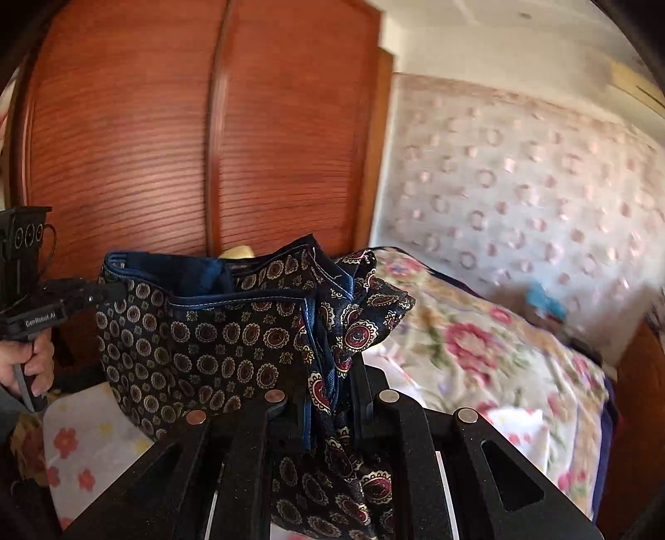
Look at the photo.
Is a red-brown wardrobe in the frame?
yes
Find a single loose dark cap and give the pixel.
not in frame
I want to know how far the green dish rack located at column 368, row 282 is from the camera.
not in this picture
